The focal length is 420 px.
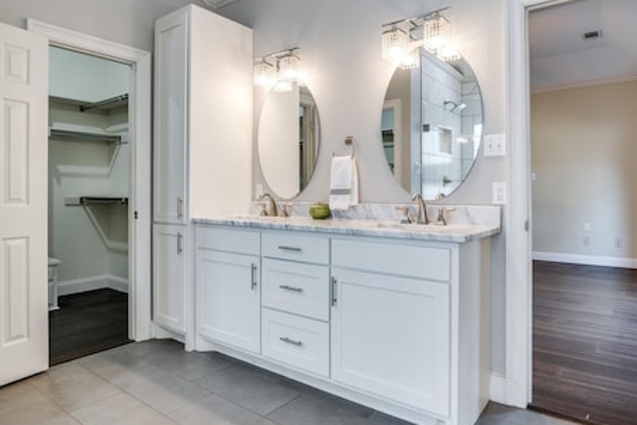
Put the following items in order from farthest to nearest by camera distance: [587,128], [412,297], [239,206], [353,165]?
1. [587,128]
2. [239,206]
3. [353,165]
4. [412,297]

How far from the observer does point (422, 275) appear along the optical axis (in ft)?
6.13

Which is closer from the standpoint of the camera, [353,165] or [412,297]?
[412,297]

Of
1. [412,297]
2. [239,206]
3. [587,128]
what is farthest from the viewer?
[587,128]

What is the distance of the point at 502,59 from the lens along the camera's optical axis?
2193 mm

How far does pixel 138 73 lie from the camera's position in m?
3.05

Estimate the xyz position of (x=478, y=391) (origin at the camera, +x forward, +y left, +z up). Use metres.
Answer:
(2.08, -0.78, -0.87)

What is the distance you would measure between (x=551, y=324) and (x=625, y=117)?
3.81 m

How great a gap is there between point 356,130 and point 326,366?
1.46m

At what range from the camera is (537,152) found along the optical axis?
6329mm

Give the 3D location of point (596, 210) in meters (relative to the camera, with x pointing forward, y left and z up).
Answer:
(5.90, -3.90, 0.04)

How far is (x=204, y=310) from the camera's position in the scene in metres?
2.81

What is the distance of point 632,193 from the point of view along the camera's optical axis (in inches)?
223

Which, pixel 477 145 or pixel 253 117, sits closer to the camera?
pixel 477 145

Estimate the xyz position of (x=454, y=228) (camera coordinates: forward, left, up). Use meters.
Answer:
(2.08, -0.67, -0.08)

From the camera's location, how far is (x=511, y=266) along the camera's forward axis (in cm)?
220

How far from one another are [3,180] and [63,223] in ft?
6.88

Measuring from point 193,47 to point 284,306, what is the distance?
1854 mm

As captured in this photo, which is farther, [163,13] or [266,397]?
[163,13]

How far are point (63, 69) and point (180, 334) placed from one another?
3.01 metres

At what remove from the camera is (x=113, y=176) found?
4.57 meters

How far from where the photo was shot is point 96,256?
14.9 ft

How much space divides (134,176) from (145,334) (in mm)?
1183
